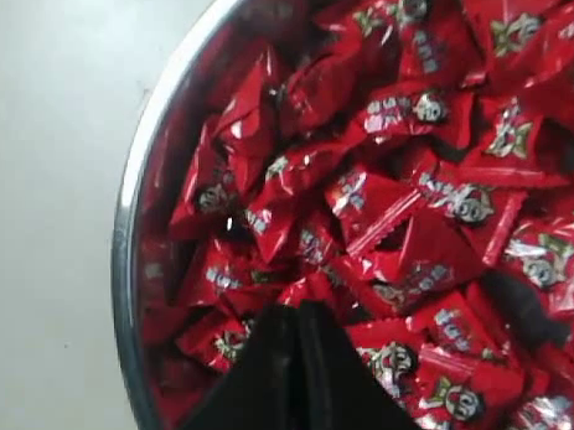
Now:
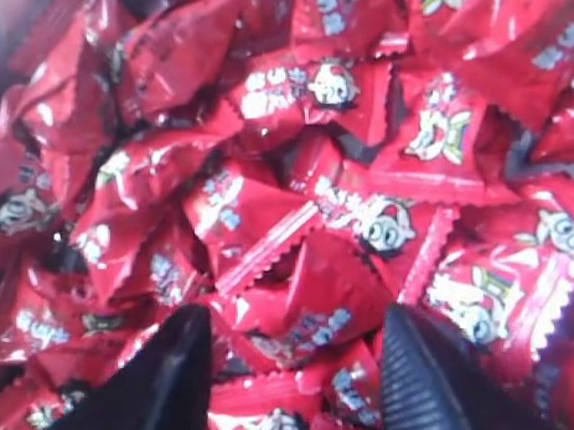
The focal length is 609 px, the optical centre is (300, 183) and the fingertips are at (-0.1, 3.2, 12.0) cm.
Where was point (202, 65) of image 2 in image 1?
[337, 97]
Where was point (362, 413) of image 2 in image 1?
[458, 341]
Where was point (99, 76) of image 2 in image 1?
[269, 106]
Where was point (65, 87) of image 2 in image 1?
[251, 113]
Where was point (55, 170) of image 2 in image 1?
[238, 169]
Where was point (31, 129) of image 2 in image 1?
[224, 142]
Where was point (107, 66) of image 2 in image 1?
[273, 100]
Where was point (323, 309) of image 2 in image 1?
[426, 265]
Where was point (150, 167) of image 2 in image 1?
[302, 167]
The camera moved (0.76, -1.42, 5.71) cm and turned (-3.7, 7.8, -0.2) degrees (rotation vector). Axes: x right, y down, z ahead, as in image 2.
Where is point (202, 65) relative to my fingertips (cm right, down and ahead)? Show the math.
Same point in image 1: (337, 97)
Lens distortion: small
Corrected for the turn = (337, 97) rotated by (3.7, -7.8, 0.2) degrees = (254, 56)
Shift in x = 254 - 202 = 52 px
Pixels from centre = 254 - 300 = -46 px
Depth = (focal length * move right - pixels from centre * move ahead) / shift = (609 * 0.76 - (-46) * 5.71) / 52 = (462.84 - (-262.66)) / 52 = 725.5 / 52 = 14.0 cm
Right of the camera = (x - centre x) * depth / focal length = (202 - 300) * 14.0 / 609 = -2.3 cm
Down from the camera = (y - centre y) * depth / focal length = (65 - 183) * 14.0 / 609 = -2.7 cm
From the fingertips = (right, down, depth) - fingertips = (-2.3, -2.7, 14.0) - (-0.1, 3.2, 12.0) = (-2.2, -5.9, 2.0) cm
Is that point where the fingertips would close? no
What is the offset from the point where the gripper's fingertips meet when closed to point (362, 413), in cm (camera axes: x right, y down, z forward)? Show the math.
Same point in image 1: (458, 341)
Lens distortion: small
Corrected for the turn = (458, 341) rotated by (3.7, -7.8, 0.2) degrees = (370, 297)
Shift in y = 297 - 413 = -116 px
Pixels from centre = 297 - 183 = 114 px
Depth = (focal length * move down - pixels from centre * move ahead) / shift = (609 * (-1.42) - 114 * 5.71) / (-116) = (-864.78 - 650.94) / (-116) = -1515.72 / (-116) = 13.1 cm
Right of the camera = (x - centre x) * depth / focal length = (362 - 300) * 13.1 / 609 = 1.3 cm
Down from the camera = (y - centre y) * depth / focal length = (413 - 183) * 13.1 / 609 = 4.9 cm
From the fingertips = (right, down, depth) - fingertips = (1.3, 4.9, 13.1) - (-0.1, 3.2, 12.0) = (1.4, 1.7, 1.1) cm
Is that point where the fingertips would close? no
